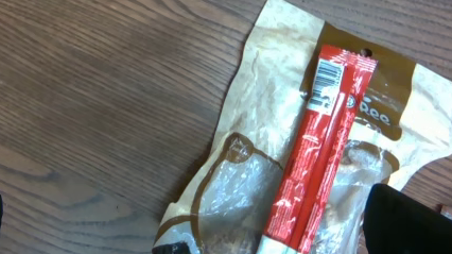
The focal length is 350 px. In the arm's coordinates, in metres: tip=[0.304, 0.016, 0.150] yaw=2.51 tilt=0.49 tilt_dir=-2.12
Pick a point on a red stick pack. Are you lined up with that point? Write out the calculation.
Red stick pack: pixel (345, 69)
Where the gripper would land: (186, 135)
Offset right in the picture ≈ 0.099 m
Offset up in the picture ≈ 0.046 m
Picture right, in the arm's axes = (cos(yaw), sin(yaw)) = (cos(2.51), sin(2.51)) = (-0.807, 0.590)
Picture up, in the arm's axes = (-sin(yaw), cos(yaw)) = (-0.590, -0.807)
Move = offset right × picture right + offset up × picture up = 0.099 × (-0.807, 0.590) + 0.046 × (-0.590, -0.807) = (-0.107, 0.021) m
Goal = tip + move = (0.304, 0.016) + (-0.107, 0.021) = (0.197, 0.037) m
Distance to move = √((-0.107)² + 0.021²) = 0.109 m
Lined up (within 0.02 m)? 0.109 ≥ 0.02, so no
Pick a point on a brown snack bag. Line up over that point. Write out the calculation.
Brown snack bag: pixel (404, 134)
Where the gripper would land: (186, 135)
Offset right in the picture ≈ 0.143 m
Offset up in the picture ≈ 0.004 m
Picture right, in the arm's axes = (cos(yaw), sin(yaw)) = (cos(2.51), sin(2.51)) = (-0.807, 0.590)
Picture up, in the arm's axes = (-sin(yaw), cos(yaw)) = (-0.590, -0.807)
Move = offset right × picture right + offset up × picture up = 0.143 × (-0.807, 0.590) + 0.004 × (-0.590, -0.807) = (-0.118, 0.081) m
Goal = tip + move = (0.304, 0.016) + (-0.118, 0.081) = (0.186, 0.097) m
Distance to move = √((-0.118)² + 0.081²) = 0.143 m
Lined up already (within 0.02 m)? 0.143 ≥ 0.02, so no
